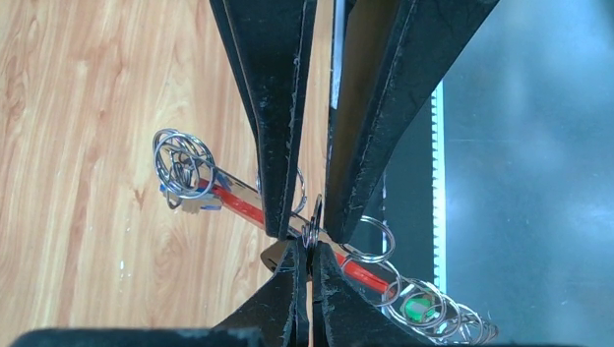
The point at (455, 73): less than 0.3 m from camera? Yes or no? No
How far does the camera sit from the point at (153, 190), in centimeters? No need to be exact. 47 cm
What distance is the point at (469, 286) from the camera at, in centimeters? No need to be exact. 44 cm
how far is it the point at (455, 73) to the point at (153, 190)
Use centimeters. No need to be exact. 37 cm
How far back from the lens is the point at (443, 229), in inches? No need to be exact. 18 in
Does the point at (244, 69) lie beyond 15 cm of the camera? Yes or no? No
